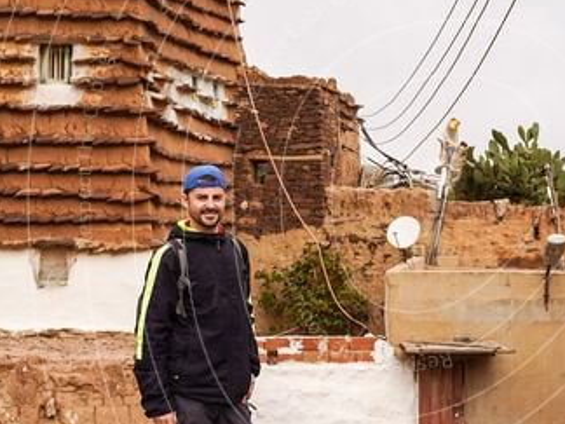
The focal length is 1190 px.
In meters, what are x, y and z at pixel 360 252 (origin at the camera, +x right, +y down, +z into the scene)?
(1.28, 0.66, 19.67)

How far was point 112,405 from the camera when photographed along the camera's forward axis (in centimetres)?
1130

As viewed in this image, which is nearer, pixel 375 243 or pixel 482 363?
pixel 482 363

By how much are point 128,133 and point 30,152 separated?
119cm

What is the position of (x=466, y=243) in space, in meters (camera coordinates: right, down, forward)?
(2.95, 0.51, 18.99)

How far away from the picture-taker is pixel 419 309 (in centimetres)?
1460

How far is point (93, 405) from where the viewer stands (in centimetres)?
1130

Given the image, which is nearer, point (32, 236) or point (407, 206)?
point (32, 236)

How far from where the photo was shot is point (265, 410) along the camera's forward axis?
14516mm

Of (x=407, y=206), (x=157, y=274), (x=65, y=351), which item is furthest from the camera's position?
(x=407, y=206)

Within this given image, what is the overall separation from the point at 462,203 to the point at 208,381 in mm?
14315

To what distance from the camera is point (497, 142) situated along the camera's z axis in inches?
931

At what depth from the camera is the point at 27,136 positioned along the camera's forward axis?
48.6ft

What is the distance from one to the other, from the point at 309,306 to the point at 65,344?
651cm

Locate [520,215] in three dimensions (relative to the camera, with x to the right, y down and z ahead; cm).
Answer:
(388, 5, 1916)

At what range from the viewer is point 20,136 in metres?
14.8

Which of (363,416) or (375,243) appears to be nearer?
(363,416)

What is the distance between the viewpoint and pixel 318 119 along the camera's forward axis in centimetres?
2086

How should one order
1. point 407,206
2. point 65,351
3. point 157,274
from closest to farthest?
1. point 157,274
2. point 65,351
3. point 407,206

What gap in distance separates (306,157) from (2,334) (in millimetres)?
7715

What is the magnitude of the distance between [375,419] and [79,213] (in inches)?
171

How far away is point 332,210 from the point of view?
19.8 m

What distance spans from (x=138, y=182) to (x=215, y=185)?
961cm
